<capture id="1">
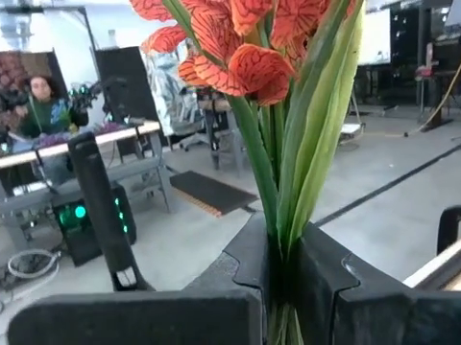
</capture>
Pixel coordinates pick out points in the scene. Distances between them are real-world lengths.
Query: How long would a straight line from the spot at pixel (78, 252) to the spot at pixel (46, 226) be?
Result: Measured in 3D, the distance from the spot at pixel (78, 252) to the spot at pixel (46, 226) is 41cm.
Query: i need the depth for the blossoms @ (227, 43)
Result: The image puts the blossoms @ (227, 43) at a depth of 9cm.
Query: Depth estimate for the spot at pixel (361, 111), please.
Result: The spot at pixel (361, 111) appears at a camera distance of 550cm.
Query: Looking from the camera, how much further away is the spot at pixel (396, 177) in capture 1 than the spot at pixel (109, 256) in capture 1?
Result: Behind the spot at pixel (109, 256) in capture 1, at a greater camera distance, sits the spot at pixel (396, 177) in capture 1, by 122cm.
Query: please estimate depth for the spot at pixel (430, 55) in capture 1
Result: The distance between the lens and the spot at pixel (430, 55) in capture 1 is 393cm.
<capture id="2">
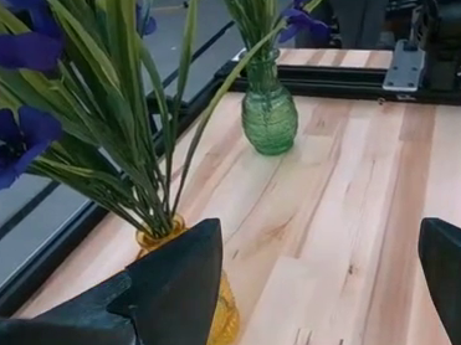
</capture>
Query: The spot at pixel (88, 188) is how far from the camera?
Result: The spot at pixel (88, 188) appears at a camera distance of 23cm.
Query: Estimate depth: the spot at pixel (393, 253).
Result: The camera is separated from the spot at pixel (393, 253) by 38cm.
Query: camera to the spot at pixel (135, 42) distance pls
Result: The depth of the spot at pixel (135, 42) is 17cm.
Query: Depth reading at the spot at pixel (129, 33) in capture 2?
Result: The distance from the camera to the spot at pixel (129, 33) in capture 2 is 17cm.
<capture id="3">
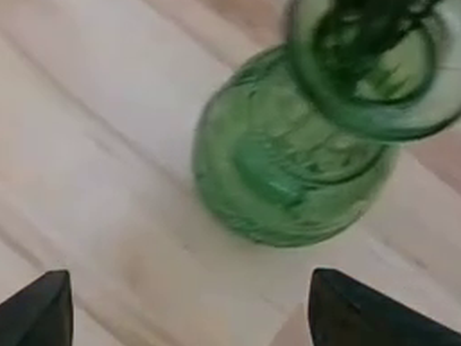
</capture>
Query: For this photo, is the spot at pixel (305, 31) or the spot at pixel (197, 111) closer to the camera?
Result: In the comparison between the spot at pixel (305, 31) and the spot at pixel (197, 111), the closer to the camera is the spot at pixel (305, 31).
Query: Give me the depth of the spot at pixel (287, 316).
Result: By my estimate, the spot at pixel (287, 316) is 26cm from the camera.
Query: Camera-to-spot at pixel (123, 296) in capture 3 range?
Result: The spot at pixel (123, 296) in capture 3 is at a depth of 25cm.
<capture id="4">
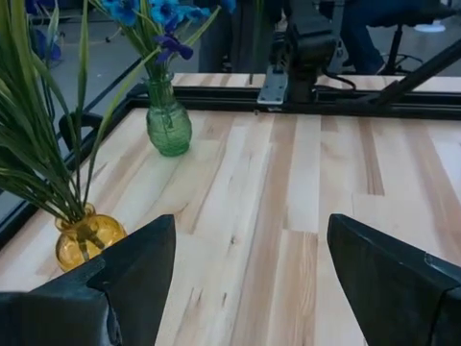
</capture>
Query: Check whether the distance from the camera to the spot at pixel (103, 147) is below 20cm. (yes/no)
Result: no
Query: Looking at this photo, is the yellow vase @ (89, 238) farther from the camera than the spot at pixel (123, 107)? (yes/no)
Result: no
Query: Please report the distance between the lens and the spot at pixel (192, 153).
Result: The camera is separated from the spot at pixel (192, 153) by 54cm.
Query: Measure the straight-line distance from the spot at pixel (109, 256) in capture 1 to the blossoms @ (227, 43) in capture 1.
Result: Going straight from the spot at pixel (109, 256) in capture 1 to the blossoms @ (227, 43) in capture 1 covers 180cm.
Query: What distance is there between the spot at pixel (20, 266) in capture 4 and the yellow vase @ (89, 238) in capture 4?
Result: Straight-line distance, the spot at pixel (20, 266) in capture 4 to the yellow vase @ (89, 238) in capture 4: 18cm.
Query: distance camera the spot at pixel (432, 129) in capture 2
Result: The image puts the spot at pixel (432, 129) in capture 2 at a depth of 52cm.
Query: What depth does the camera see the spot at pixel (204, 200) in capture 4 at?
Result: From where the picture was taken, the spot at pixel (204, 200) in capture 4 is about 45cm away.
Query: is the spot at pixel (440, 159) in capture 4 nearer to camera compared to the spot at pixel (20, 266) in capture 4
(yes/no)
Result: no
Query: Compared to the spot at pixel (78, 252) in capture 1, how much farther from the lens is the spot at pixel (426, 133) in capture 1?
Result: The spot at pixel (426, 133) in capture 1 sits deeper in the scene than the spot at pixel (78, 252) in capture 1, by 175cm.
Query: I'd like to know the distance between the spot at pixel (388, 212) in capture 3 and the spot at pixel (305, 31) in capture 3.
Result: The real-world distance between the spot at pixel (388, 212) in capture 3 and the spot at pixel (305, 31) in capture 3 is approximately 16cm.
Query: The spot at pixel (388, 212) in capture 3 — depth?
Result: The spot at pixel (388, 212) in capture 3 lies at roughly 28cm from the camera.
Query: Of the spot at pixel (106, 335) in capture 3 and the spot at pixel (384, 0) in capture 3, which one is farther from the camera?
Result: Checking the spot at pixel (384, 0) in capture 3 against the spot at pixel (106, 335) in capture 3, the farther from the camera turns out to be the spot at pixel (106, 335) in capture 3.
